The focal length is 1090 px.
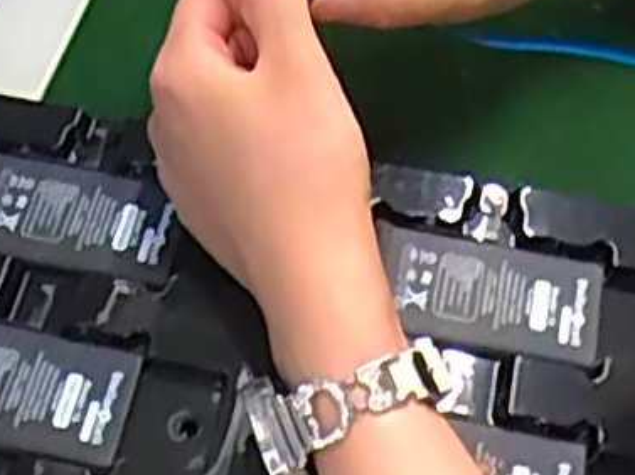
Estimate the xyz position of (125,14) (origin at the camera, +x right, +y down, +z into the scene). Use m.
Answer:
(-0.087, -0.101, 0.492)

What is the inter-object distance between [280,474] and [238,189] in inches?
3.49

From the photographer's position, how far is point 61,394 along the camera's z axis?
381 mm

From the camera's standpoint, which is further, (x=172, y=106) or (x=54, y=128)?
(x=54, y=128)

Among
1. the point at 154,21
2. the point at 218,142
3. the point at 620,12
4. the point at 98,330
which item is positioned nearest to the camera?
the point at 218,142

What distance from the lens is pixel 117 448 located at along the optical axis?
1.226 ft

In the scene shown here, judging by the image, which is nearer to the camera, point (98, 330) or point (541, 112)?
point (98, 330)

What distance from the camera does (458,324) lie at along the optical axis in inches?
15.57

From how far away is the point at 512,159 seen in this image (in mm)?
465

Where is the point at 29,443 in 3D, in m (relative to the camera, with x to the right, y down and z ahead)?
(-0.099, 0.071, 0.375)

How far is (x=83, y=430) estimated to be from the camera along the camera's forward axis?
375mm

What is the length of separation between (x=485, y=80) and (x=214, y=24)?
14.8 cm

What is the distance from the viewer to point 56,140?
42.9 cm

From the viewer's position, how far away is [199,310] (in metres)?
0.393

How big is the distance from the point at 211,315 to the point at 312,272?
75 mm

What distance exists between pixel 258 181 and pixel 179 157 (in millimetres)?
33

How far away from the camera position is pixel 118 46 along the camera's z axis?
482 mm

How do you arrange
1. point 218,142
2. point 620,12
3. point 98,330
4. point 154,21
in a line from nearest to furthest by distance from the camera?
1. point 218,142
2. point 98,330
3. point 620,12
4. point 154,21

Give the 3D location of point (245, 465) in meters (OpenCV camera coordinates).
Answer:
(-0.024, 0.077, 0.370)

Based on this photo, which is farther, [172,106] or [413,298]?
[413,298]

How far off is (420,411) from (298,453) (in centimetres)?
3.7

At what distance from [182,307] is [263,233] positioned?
0.067 meters

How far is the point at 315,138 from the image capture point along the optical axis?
1.117 feet
